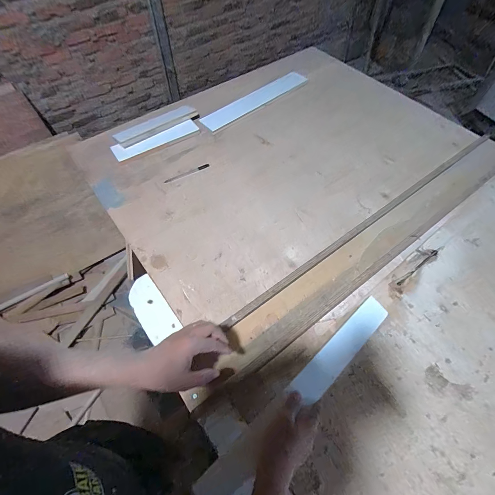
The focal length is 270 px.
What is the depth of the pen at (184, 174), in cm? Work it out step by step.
Edges: (163, 183), (209, 164)
True size across the view ~ 16.3 cm
Size in pixels = sqrt((209 - 163)**2 + (183 - 164)**2) = 50 px
Depth = focal length * true size / size in pixels = 270 * 16.3 / 50 = 88.0 cm
